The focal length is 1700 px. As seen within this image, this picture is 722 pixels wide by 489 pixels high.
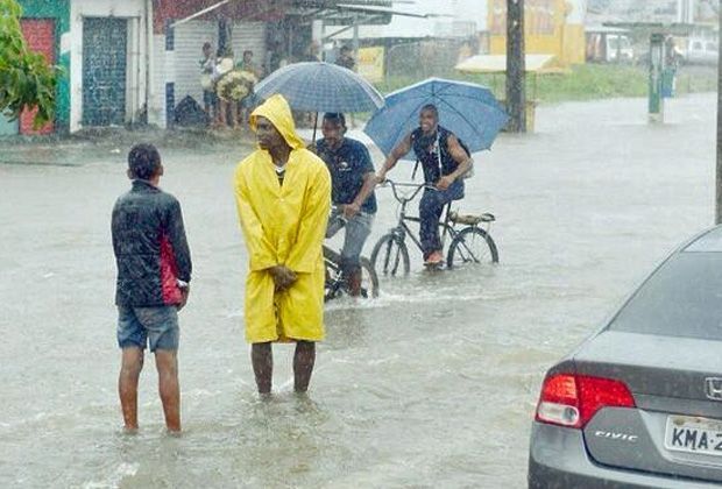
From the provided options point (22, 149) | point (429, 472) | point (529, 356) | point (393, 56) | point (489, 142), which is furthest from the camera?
point (393, 56)

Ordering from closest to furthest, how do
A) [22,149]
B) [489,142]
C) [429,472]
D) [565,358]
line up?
[565,358], [429,472], [489,142], [22,149]

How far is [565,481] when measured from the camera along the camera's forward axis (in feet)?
19.8

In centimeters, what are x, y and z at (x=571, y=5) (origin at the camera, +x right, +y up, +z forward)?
(868, 988, 7000)

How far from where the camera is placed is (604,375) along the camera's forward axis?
19.7 feet

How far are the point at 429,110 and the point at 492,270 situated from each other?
168cm

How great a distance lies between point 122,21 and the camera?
33406 mm

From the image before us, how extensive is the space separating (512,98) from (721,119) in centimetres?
2439

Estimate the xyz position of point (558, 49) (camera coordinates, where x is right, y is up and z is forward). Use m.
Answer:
(8.06, 7.96, 69.19)

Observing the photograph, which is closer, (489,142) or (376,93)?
(376,93)

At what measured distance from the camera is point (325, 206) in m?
9.52

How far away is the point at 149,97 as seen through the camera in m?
33.8

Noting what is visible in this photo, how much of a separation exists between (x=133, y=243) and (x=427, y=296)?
5694 millimetres

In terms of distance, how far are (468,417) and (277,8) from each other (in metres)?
27.8

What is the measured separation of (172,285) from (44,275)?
21.3 feet

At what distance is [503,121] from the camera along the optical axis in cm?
1585

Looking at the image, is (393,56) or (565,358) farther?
(393,56)

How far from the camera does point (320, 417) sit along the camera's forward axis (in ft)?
31.1

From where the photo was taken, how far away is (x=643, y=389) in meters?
5.91

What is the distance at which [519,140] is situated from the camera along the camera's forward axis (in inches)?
1358

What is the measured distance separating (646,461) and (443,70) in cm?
5483

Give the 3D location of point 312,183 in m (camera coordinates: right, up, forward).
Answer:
(-0.27, 0.34, 9.48)

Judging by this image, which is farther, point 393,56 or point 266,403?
point 393,56
